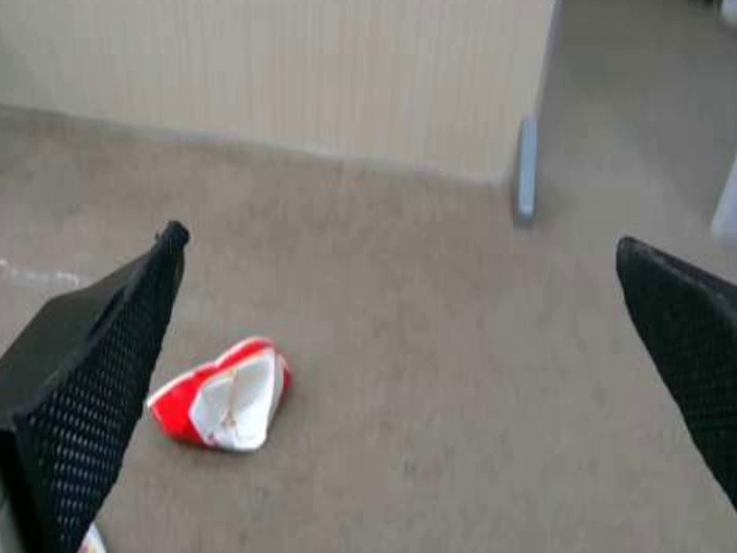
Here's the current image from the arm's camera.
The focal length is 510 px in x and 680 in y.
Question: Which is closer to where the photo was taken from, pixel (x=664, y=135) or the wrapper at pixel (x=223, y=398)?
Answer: wrapper at pixel (x=223, y=398)

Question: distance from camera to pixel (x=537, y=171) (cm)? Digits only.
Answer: 113.9

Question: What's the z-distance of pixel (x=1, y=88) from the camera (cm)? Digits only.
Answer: 108.2

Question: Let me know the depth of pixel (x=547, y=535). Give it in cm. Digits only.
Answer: 53.4

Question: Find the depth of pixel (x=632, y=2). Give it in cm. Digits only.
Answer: 257.7

